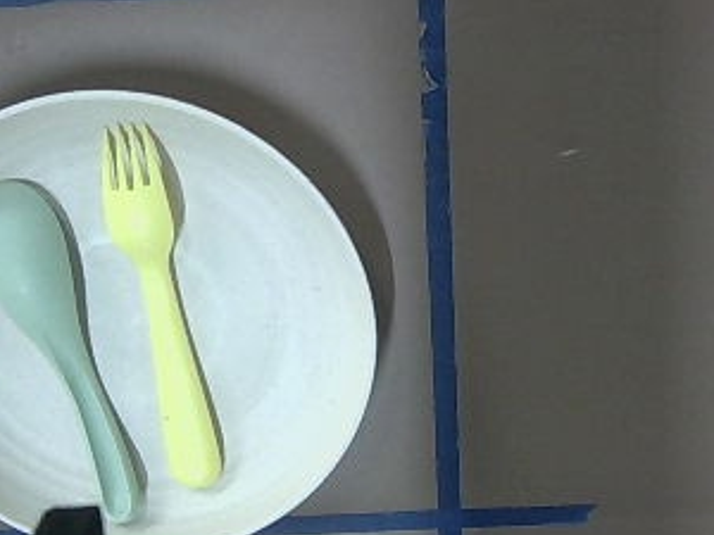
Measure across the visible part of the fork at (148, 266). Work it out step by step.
Physical size ≈ 15.4 cm
Edge pixels: (120, 124), (193, 485)
Size in the image = √((193 - 120)² + (485 - 124)²) = 368 px
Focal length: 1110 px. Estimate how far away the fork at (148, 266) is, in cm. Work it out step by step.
Depth = focal length × physical size / size in the image = 1110 × 15.4 / 368 = 46.5 cm
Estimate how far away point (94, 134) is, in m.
0.419
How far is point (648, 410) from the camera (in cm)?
46.7
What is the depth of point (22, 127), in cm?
41.0
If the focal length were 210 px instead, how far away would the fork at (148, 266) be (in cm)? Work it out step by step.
Depth = focal length × physical size / size in the image = 210 × 15.4 / 368 = 8.8 cm
